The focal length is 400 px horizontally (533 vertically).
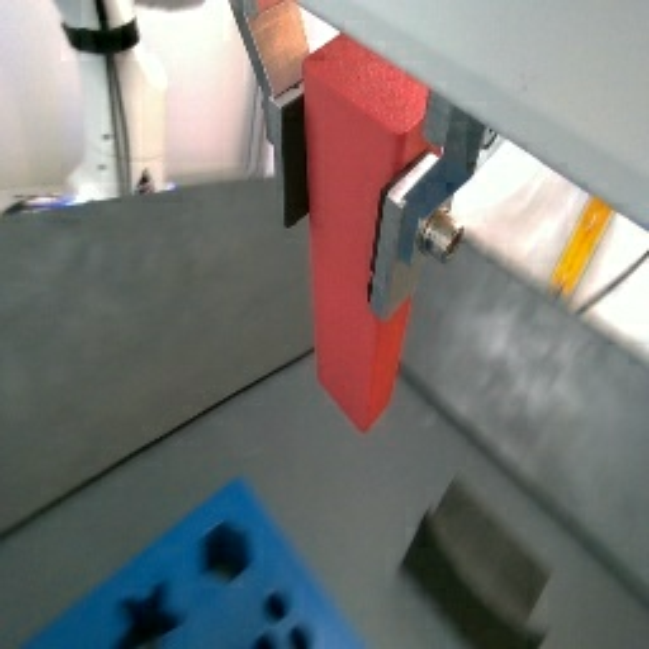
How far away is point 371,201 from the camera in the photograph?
0.128m

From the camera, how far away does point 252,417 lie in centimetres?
50.6

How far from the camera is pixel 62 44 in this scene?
0.689 metres

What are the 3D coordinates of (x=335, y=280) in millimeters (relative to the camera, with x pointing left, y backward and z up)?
(-8, -170, 15)

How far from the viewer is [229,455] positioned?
460mm

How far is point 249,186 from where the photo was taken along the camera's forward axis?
0.557 m

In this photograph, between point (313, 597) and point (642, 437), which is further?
point (642, 437)

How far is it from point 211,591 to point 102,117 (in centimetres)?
47.4

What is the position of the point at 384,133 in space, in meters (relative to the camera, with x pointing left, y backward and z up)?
(-0.019, -0.111, 0.041)

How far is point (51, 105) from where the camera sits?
70.8 centimetres

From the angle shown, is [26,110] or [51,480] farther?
[26,110]

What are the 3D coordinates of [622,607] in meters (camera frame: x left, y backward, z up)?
(-0.354, -0.457, -0.243)

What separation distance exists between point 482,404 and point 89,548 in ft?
1.672

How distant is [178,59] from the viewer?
85.3 centimetres

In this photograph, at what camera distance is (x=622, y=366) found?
544 mm

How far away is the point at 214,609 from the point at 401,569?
0.208 metres

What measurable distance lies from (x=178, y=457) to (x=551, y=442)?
488 mm

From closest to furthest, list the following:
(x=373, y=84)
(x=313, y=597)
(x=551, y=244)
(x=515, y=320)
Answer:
(x=373, y=84)
(x=313, y=597)
(x=515, y=320)
(x=551, y=244)

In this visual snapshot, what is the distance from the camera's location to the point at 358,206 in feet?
0.441

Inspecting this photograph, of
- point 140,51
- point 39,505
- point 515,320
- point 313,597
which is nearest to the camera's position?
point 313,597

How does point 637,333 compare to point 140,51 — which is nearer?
point 140,51

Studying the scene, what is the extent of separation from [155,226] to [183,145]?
0.543 meters

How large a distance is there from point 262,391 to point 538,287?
43.8 centimetres
